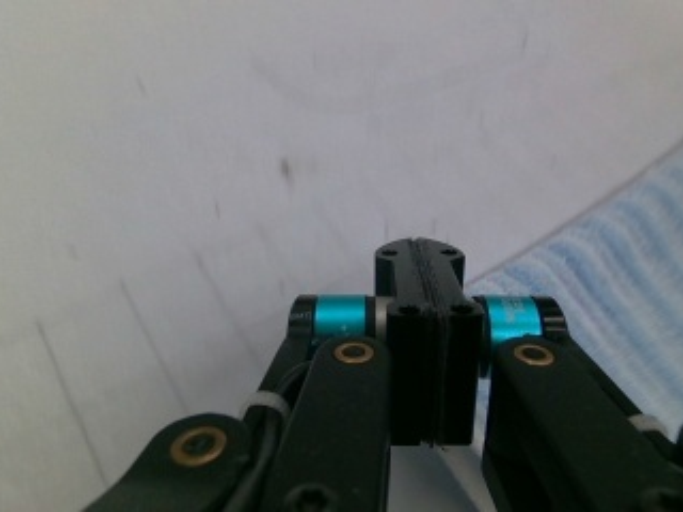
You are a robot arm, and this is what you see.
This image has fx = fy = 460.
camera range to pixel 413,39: 8.4 inches
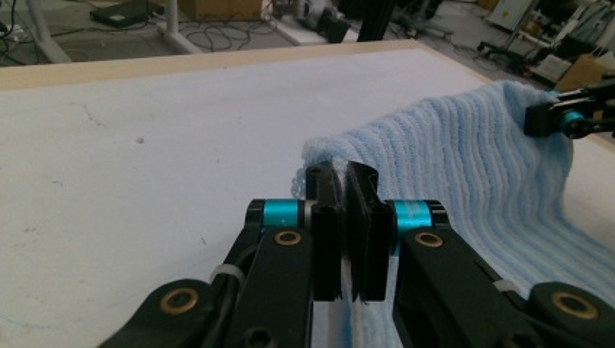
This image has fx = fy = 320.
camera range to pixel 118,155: 8.4 inches
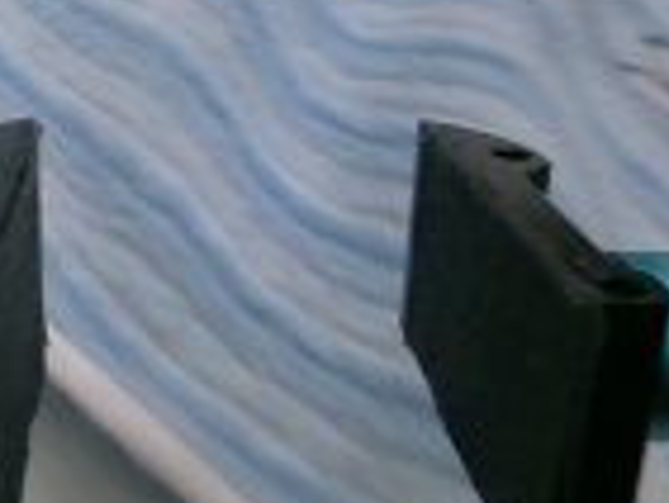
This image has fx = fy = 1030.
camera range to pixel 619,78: 8.0 inches
